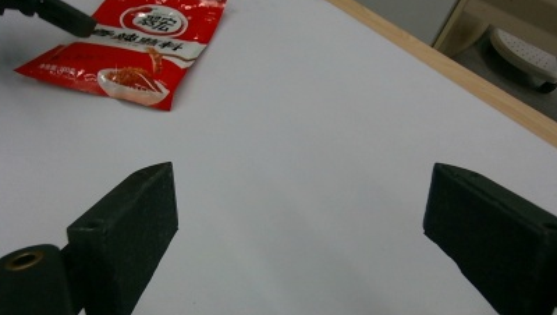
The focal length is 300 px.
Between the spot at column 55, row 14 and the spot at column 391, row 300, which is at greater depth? the spot at column 55, row 14
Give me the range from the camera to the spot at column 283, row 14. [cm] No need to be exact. roughly 45 centimetres
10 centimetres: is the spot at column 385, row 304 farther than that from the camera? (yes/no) yes
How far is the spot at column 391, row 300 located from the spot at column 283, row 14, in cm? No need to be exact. roughly 40 centimetres
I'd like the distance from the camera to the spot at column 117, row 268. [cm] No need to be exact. roughly 6 centimetres
